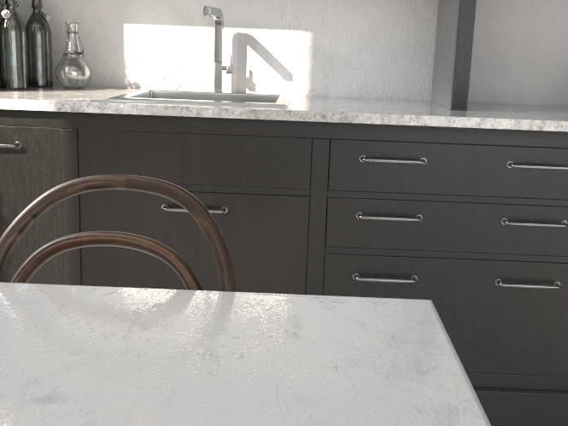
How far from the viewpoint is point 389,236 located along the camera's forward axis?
2.22 meters

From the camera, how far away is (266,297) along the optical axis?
1063 millimetres

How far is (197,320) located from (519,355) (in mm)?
1587

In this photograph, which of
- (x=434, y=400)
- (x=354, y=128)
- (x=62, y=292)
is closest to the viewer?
(x=434, y=400)

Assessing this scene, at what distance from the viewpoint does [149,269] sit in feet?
7.44

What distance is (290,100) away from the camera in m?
2.49

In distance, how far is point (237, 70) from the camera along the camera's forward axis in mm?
2730

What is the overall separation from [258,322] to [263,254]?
4.20 feet

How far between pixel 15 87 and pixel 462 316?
62.7 inches

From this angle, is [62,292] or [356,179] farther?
[356,179]

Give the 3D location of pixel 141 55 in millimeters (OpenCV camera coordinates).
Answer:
(-511, -567, 2731)

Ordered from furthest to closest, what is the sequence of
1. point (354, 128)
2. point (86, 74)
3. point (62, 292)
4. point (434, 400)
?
point (86, 74), point (354, 128), point (62, 292), point (434, 400)

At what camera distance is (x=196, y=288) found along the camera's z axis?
1.11 meters

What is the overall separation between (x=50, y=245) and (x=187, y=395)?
1.61 ft

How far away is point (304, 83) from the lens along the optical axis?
108 inches

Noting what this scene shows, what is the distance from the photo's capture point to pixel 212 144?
7.15ft

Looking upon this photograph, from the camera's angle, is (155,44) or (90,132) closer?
(90,132)

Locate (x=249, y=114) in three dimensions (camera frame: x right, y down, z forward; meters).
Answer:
(-0.10, -0.28, 2.13)

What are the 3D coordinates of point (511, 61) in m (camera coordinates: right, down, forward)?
(0.81, -0.54, 2.69)

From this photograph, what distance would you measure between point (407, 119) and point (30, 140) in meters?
1.08

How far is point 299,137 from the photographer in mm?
2167

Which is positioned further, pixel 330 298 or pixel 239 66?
pixel 239 66

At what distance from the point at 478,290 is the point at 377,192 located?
0.43m
